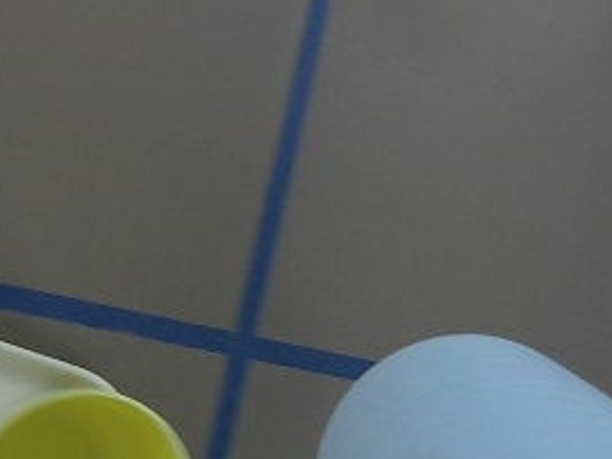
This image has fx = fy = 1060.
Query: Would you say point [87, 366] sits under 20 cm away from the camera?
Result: No.
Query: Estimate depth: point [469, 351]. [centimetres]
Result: 18.2 cm.
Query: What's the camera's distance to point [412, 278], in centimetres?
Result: 47.8 cm.
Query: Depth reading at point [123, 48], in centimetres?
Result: 43.6 cm.
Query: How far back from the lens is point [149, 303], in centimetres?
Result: 43.4 cm.
